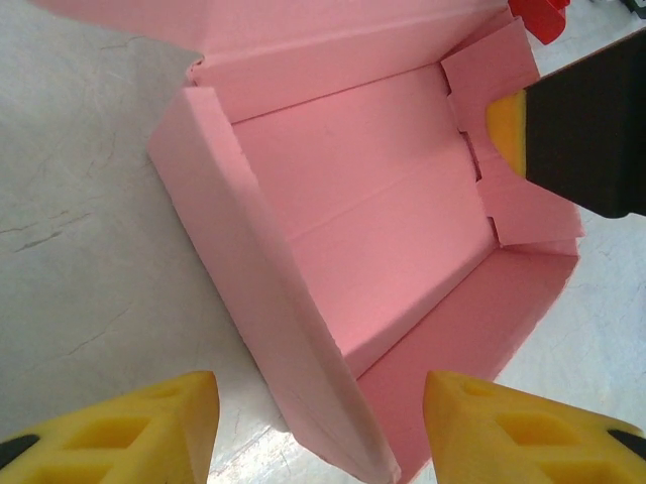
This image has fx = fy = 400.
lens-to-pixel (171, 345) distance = 0.110 m
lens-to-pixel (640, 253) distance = 0.338 m
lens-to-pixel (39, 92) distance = 0.097 m
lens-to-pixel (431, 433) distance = 0.088 m
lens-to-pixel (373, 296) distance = 0.155 m
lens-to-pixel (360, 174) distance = 0.157 m
